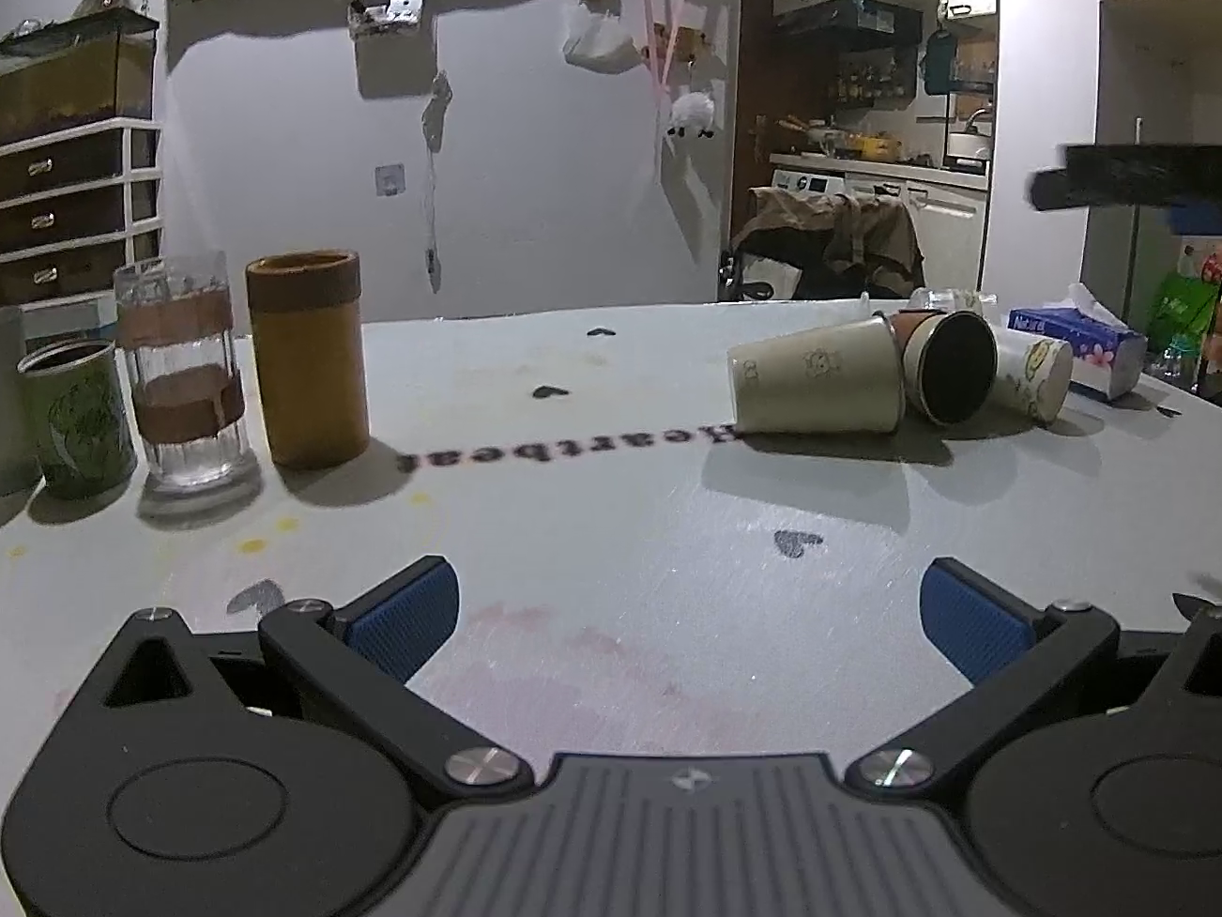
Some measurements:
Quick check: is the white printed cup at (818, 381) too wide for fingers that open to 10 cm?
Answer: nope
which way would the blue tissue box at (1105, 356) have to go, left or right, to be in the middle of the frame horizontally?
Answer: left
Across the image, toward the white printed cup, which way does the blue tissue box at (1105, 356) need to go? Left or right?
Answer: left
